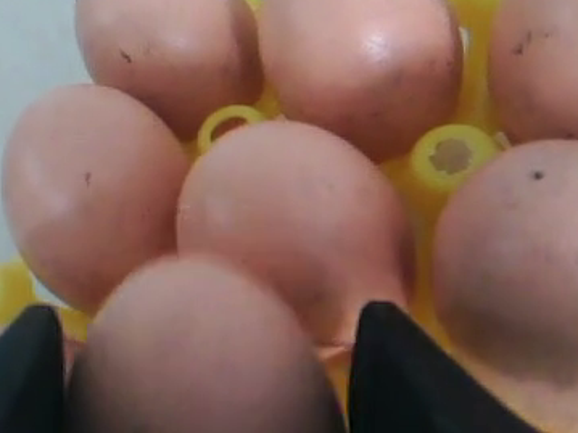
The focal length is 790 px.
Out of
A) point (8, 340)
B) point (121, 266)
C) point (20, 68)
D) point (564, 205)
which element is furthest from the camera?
point (20, 68)

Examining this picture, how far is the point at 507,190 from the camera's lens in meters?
0.128

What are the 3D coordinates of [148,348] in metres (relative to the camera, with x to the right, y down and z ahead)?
(-0.019, 0.018, 0.106)

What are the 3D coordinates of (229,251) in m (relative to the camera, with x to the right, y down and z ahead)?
(-0.011, 0.006, 0.140)

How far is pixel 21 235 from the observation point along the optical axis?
0.536 feet

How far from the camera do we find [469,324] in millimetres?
132

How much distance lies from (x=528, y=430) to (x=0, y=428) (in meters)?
0.057

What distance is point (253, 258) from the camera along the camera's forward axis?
0.138m

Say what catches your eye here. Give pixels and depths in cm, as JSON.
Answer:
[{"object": "brown egg", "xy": [208, 416], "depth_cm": 10.2}]

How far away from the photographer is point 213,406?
10.2cm

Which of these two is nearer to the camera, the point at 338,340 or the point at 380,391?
the point at 380,391

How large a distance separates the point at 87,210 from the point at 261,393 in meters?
0.067

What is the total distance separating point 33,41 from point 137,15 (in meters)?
0.126

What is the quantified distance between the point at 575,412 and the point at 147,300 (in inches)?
2.64

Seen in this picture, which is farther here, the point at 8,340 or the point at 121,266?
the point at 121,266

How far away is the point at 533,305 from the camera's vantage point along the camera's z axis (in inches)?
4.85

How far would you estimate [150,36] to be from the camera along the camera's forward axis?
0.583 feet

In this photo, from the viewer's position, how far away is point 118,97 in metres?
0.168
